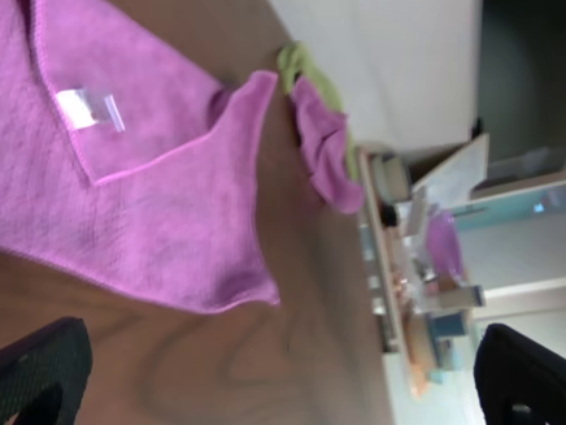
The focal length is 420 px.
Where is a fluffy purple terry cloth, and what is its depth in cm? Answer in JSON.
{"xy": [125, 206], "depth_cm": 26.3}
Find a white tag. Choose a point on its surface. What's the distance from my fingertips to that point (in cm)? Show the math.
Where the fingertips would meet: pixel (275, 341), depth ≈ 9.5 cm
White tag: pixel (73, 102), depth ≈ 24.5 cm
Forward = object depth − fingertip depth = 24.5 − 9.5 = 15.0 cm
Right of the fingertips ≈ -12.0 cm
Down from the fingertips ≈ -8.6 cm
Total distance = √(forward² + right² + down²) = √(15.0² + (-12.0)² + (-8.6)²) = 21.0 cm
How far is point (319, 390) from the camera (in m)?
0.53
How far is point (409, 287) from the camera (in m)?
1.37
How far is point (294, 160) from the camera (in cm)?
65.8
